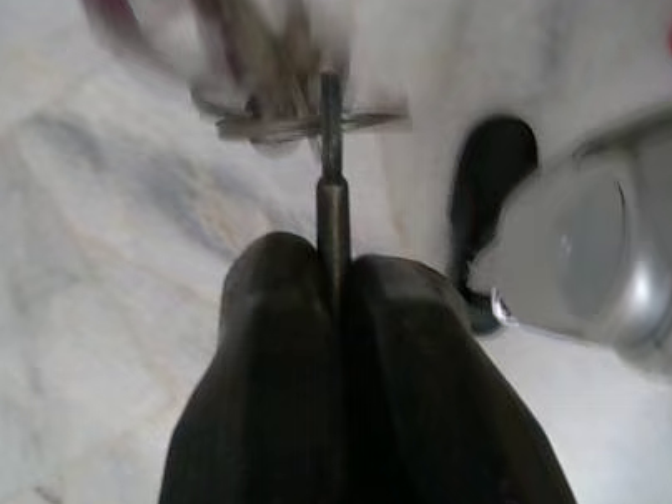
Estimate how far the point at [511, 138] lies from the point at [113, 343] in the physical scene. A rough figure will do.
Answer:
approx 42 centimeters
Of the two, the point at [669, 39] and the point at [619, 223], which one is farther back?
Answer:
I'd go with the point at [669, 39].
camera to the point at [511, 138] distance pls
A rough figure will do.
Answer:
Estimated at 59 centimeters.
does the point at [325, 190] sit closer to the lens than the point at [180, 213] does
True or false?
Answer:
true
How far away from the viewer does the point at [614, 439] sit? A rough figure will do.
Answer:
It's roughly 64 centimeters from the lens.
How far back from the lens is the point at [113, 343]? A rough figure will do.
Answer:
It's roughly 66 centimeters from the lens.
